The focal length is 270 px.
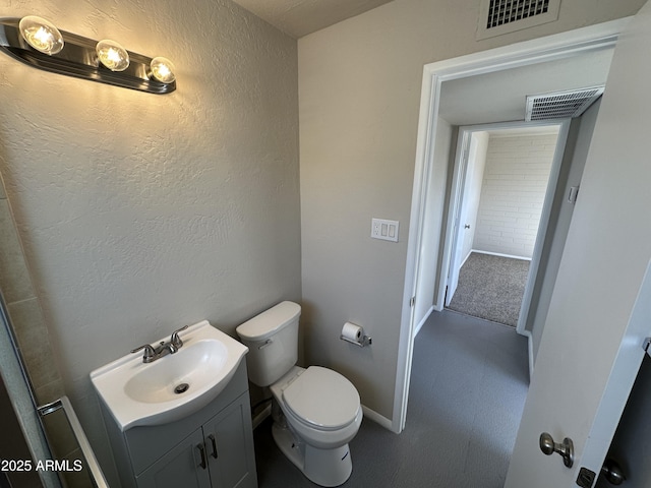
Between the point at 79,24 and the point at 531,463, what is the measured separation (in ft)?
6.86

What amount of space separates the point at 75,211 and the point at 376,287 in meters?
1.37

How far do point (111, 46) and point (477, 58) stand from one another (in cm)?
129

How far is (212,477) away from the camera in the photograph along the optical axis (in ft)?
3.83

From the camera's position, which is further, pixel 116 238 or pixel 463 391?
pixel 463 391

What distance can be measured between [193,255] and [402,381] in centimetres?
140

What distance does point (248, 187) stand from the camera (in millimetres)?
1411

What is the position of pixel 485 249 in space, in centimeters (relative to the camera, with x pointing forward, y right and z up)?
(543, 323, -11)

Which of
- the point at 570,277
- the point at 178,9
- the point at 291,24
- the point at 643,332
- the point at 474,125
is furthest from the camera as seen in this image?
the point at 474,125

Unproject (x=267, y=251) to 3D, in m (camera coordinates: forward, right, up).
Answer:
(1.59, -0.34, -0.04)

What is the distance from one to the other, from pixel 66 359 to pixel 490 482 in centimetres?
207

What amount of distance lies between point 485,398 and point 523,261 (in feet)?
12.9

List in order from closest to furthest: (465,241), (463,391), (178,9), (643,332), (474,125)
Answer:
(643,332)
(178,9)
(463,391)
(474,125)
(465,241)

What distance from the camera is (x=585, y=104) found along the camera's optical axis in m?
1.83

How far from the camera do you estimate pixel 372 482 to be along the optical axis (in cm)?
146

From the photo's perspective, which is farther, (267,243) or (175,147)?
(267,243)

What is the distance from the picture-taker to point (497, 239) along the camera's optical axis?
525 centimetres

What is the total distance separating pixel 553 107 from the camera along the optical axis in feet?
6.42

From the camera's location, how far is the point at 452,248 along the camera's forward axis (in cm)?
307

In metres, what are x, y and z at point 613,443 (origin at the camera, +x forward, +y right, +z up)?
(0.74, 0.79, -0.55)

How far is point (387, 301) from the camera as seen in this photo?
1551mm

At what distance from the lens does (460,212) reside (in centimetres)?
300
